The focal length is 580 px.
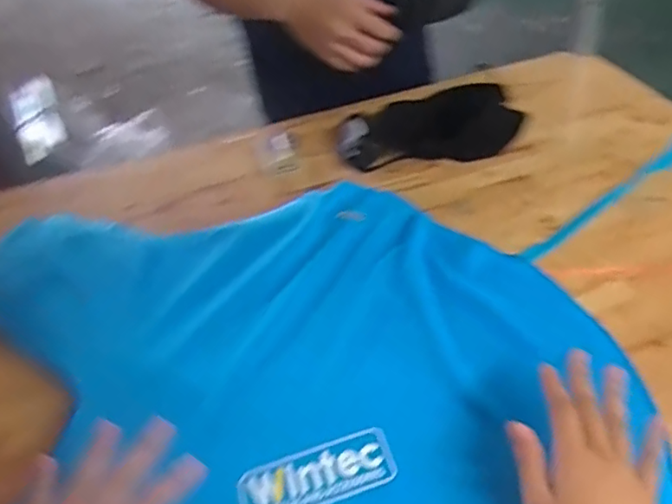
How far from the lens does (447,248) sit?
68.1cm

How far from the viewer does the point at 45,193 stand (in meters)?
0.913

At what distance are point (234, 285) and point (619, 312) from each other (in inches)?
17.21

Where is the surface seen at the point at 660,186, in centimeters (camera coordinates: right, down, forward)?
(44.7, -9.0, 77.9)

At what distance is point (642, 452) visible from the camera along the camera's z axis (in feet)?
1.390

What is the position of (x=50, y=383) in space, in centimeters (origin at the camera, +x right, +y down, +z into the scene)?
(-31.4, 14.5, 66.5)

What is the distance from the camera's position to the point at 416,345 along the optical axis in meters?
0.576

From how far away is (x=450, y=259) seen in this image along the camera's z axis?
2.182ft

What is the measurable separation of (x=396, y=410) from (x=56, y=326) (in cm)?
40.6

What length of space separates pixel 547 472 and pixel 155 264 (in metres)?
0.499

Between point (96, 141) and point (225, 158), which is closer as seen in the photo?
point (225, 158)

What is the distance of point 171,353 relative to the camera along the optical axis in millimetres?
617

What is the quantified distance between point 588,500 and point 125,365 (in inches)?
18.01

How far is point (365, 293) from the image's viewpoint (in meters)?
0.639

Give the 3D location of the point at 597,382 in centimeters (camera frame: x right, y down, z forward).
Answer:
(20.9, 10.4, 45.3)

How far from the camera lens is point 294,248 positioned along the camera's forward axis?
70.9 cm

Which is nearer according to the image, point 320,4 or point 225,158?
point 320,4

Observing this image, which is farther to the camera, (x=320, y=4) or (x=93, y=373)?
(x=320, y=4)

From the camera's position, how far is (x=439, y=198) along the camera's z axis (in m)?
0.815

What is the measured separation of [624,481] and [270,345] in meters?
0.344

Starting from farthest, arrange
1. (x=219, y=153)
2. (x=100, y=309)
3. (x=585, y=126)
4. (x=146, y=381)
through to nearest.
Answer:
(x=219, y=153), (x=585, y=126), (x=100, y=309), (x=146, y=381)

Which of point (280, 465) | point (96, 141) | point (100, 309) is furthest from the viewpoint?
point (96, 141)

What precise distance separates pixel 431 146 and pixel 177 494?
65.0cm
